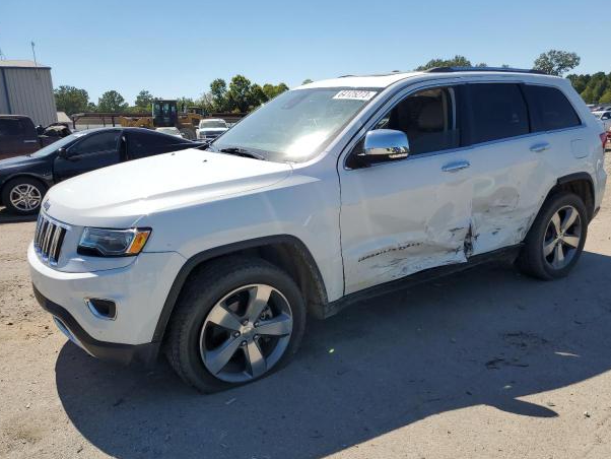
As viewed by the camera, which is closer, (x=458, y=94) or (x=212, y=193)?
(x=212, y=193)

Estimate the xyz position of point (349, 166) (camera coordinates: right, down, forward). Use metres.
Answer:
(0.29, -0.41, 3.24)

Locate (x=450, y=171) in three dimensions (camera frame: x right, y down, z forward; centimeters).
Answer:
(108, -44, 370)

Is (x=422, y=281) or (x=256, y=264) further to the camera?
(x=422, y=281)

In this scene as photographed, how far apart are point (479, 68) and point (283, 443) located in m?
3.43

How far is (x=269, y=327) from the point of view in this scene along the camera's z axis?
3.13 m

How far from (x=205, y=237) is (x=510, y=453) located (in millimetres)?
1936

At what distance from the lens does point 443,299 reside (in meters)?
4.45

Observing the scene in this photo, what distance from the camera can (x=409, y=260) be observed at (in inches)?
142

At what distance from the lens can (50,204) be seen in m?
3.14

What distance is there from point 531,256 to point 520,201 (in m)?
0.65

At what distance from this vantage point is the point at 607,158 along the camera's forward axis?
613 inches

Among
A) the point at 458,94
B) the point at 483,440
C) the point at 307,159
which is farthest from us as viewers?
the point at 458,94

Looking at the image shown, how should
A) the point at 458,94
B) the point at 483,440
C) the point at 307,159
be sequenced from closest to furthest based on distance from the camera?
the point at 483,440 → the point at 307,159 → the point at 458,94

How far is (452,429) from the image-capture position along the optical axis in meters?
2.69

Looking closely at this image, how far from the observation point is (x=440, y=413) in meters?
2.83

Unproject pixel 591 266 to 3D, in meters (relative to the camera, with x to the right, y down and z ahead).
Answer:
(3.05, 0.40, 5.27)

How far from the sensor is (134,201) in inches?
108

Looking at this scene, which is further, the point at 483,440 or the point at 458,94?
the point at 458,94

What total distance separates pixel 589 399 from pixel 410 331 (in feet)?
4.21

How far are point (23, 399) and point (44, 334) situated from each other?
94 centimetres

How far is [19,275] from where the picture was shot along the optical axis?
5209 millimetres

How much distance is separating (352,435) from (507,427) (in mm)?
857
